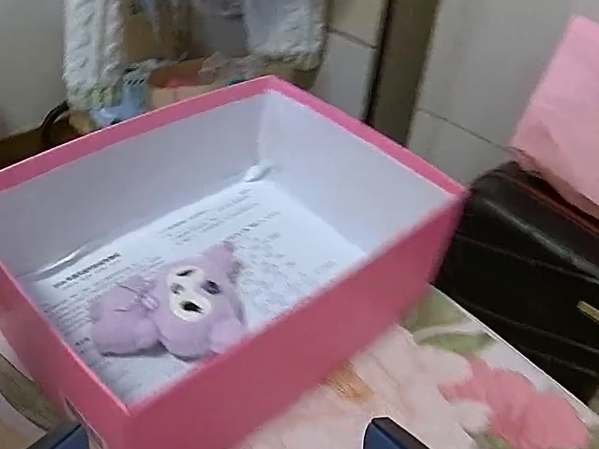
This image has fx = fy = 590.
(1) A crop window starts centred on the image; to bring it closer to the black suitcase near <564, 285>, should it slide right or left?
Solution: right
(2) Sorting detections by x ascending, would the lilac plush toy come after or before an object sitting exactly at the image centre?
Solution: before
